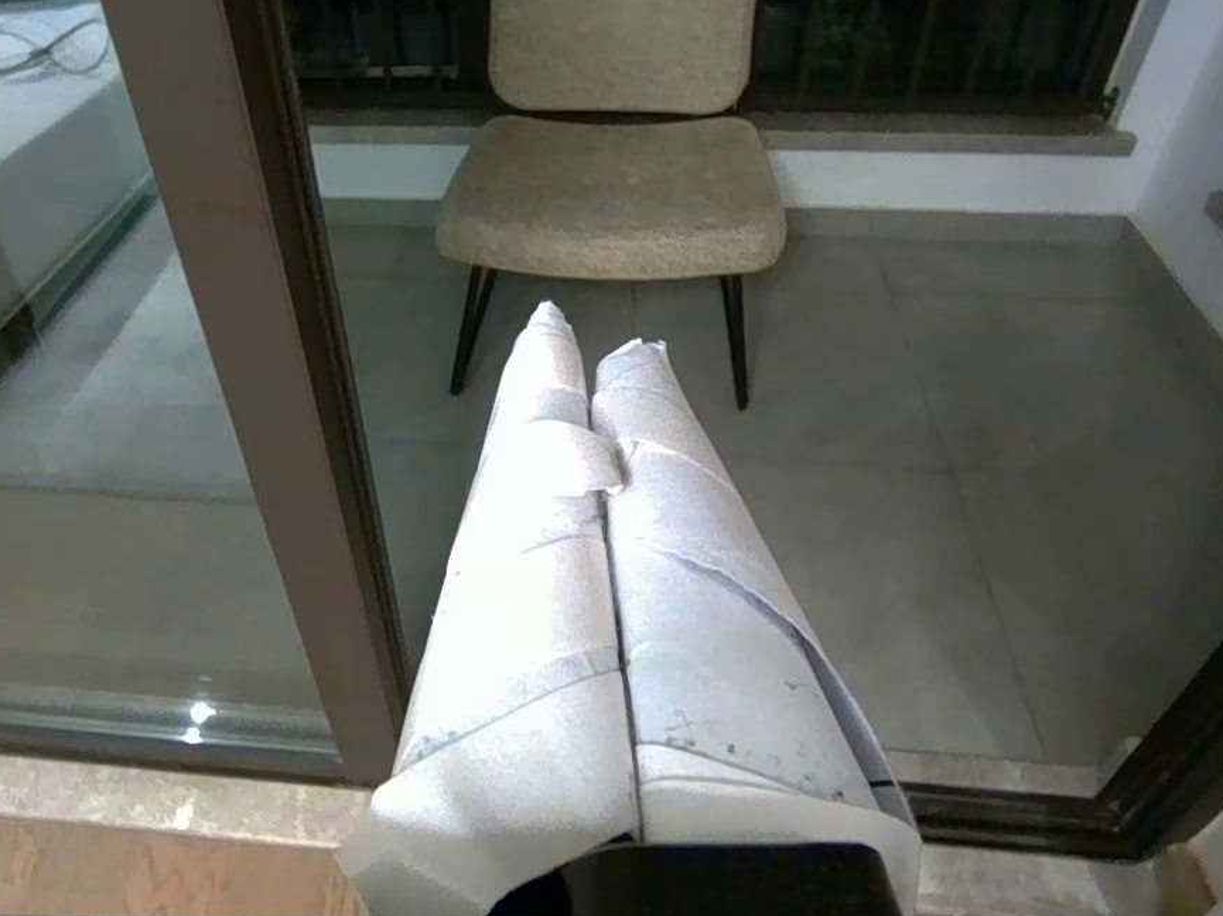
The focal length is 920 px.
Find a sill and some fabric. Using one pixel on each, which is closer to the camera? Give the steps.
Sill: pixel (829, 133), depth ≈ 217.3 cm
Fabric: pixel (578, 200), depth ≈ 174.5 cm
Depths: 174.5 < 217.3
Closer: fabric
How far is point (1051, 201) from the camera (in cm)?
220.6
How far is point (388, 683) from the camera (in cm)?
110.4
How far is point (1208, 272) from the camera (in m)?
1.876
